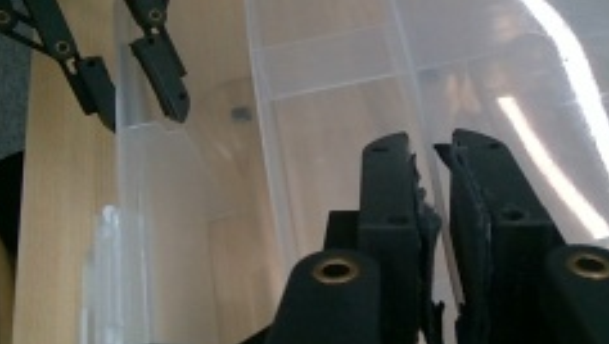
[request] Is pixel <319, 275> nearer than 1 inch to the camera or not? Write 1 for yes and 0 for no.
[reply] 0
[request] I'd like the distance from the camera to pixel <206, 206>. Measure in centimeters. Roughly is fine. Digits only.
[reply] 32
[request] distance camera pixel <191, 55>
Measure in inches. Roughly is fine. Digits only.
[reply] 14
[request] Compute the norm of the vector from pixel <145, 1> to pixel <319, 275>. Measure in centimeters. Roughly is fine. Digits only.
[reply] 21
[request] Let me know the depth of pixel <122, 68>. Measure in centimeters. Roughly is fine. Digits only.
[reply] 24
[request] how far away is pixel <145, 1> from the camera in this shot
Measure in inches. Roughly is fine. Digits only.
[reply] 10
